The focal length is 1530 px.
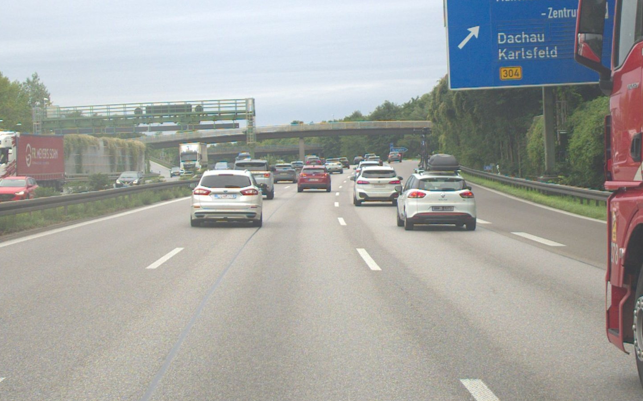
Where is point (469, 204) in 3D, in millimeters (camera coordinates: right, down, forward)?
(3425, 100, 35468)

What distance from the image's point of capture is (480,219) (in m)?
35.5

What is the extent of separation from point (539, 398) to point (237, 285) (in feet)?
32.2

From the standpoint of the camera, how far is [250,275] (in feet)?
72.0

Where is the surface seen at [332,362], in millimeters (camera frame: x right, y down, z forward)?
(84, 1286, 12254)

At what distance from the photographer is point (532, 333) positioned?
572 inches

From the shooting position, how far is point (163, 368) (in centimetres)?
1193

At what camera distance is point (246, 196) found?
122ft

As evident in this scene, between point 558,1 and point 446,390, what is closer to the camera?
point 446,390

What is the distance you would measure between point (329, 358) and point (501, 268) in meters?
11.9

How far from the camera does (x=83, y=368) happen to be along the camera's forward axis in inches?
459

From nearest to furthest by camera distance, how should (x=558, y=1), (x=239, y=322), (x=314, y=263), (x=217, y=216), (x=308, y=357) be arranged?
(x=308, y=357) → (x=239, y=322) → (x=314, y=263) → (x=217, y=216) → (x=558, y=1)

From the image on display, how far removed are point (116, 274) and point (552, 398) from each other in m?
12.3

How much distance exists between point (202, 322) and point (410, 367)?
382 cm

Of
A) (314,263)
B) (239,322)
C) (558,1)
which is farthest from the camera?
(558,1)

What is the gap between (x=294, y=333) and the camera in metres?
14.4

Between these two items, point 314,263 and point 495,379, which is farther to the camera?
point 314,263

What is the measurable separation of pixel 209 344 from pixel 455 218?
22663mm

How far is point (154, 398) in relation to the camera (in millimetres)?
10255

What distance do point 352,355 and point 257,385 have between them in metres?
1.95

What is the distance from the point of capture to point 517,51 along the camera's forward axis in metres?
73.0

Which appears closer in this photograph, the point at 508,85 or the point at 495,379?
the point at 495,379

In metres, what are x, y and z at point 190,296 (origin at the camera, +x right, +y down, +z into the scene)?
(-1.58, 1.15, 18.37)
